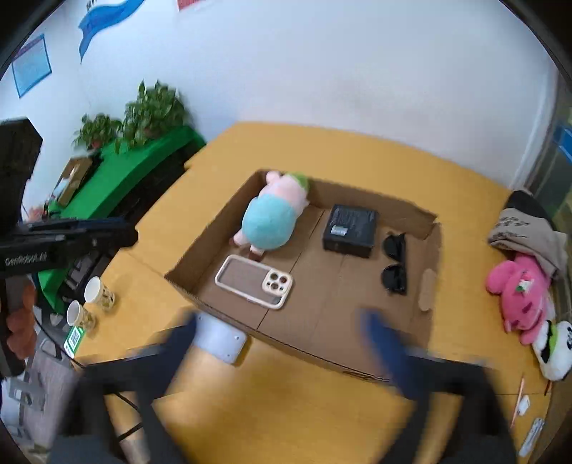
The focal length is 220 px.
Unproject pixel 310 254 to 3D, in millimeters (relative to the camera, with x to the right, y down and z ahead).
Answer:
(57, 19, 458)

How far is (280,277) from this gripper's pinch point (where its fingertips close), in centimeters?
29.2

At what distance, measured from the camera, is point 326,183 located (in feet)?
1.57

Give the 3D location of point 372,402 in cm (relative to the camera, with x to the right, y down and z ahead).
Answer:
(15.1, 26.6, 28.1)

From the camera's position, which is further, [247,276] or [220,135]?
[220,135]

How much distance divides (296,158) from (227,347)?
1.951 feet

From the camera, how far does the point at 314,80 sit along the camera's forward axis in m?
0.65

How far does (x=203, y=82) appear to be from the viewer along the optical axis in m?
0.81

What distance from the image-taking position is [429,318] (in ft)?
0.91

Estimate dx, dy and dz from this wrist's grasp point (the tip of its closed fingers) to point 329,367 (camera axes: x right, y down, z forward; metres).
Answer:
(0.075, 0.165, 0.189)

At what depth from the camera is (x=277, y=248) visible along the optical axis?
18.65 inches

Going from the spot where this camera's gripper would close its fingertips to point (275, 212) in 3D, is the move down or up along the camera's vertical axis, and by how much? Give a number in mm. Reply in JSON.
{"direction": "up", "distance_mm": 96}

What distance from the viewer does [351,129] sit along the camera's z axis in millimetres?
763

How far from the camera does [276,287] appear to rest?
417 millimetres

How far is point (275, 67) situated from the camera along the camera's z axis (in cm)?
65.6

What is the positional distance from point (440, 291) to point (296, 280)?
315mm

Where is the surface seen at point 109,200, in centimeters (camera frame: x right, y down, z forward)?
(-82.7, -21.6, 79.4)

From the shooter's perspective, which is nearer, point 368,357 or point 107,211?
point 368,357

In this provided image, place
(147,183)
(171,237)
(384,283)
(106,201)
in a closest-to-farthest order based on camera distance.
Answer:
(384,283)
(171,237)
(106,201)
(147,183)

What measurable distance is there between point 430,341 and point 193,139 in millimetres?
1443

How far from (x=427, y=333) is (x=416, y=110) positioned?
72.3 cm

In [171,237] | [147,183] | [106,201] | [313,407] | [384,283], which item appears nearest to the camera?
[313,407]

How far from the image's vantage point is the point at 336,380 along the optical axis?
314 millimetres

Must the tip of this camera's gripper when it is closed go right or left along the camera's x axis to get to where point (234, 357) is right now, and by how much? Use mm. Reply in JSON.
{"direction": "left", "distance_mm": 85}

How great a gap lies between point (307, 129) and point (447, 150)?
58.0 cm

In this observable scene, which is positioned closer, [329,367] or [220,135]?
[329,367]

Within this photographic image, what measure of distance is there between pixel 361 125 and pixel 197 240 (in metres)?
0.74
